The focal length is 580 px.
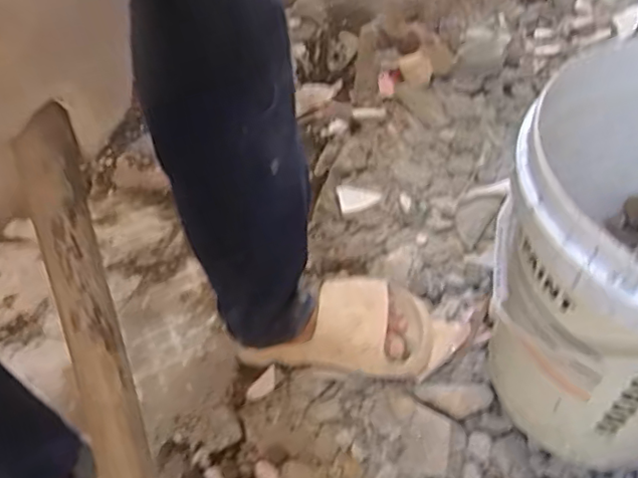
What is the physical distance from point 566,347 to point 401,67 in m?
0.729

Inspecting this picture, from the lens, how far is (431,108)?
1075 millimetres

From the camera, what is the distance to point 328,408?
2.346 ft

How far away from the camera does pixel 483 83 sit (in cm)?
112.1

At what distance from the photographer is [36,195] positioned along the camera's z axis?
36.9cm

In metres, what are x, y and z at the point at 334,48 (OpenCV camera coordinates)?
(0.040, -0.418, 1.322)

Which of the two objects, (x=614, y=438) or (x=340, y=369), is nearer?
(x=614, y=438)

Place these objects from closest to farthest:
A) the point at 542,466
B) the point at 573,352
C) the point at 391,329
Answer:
the point at 573,352, the point at 542,466, the point at 391,329

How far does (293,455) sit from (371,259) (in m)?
0.297

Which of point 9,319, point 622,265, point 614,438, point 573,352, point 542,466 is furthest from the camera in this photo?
point 9,319

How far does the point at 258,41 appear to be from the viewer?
49.2cm

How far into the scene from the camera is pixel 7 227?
1.135 meters

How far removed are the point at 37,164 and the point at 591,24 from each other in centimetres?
140.3

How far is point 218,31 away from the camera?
0.503 meters

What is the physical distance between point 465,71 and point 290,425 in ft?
2.471

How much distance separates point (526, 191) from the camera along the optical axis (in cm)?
44.5

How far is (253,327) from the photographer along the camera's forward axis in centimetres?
75.0

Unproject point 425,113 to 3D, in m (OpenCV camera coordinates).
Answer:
(0.199, -0.229, 1.068)

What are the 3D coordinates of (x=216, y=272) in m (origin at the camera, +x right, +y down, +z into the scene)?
(-0.111, 0.039, 0.673)

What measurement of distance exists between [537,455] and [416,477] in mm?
143

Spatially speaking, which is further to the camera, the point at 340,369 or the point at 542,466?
the point at 340,369

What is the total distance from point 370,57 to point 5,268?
0.751m

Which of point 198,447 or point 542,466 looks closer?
point 542,466
